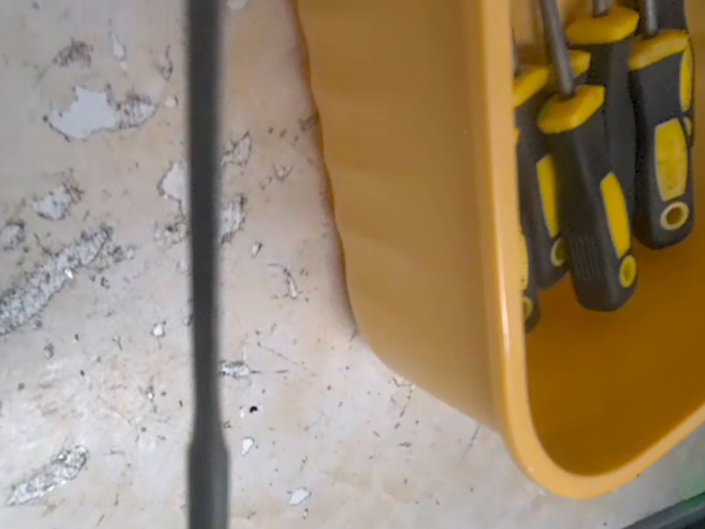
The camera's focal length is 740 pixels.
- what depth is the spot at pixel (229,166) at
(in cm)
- 17.6 cm
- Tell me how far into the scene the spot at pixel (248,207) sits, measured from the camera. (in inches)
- 7.2 in
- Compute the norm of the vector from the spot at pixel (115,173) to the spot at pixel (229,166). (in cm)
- 2.9 cm
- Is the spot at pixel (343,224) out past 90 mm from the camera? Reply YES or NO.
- YES
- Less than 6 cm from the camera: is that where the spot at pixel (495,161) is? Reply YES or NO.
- NO
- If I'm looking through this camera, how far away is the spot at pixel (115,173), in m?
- 0.158 m
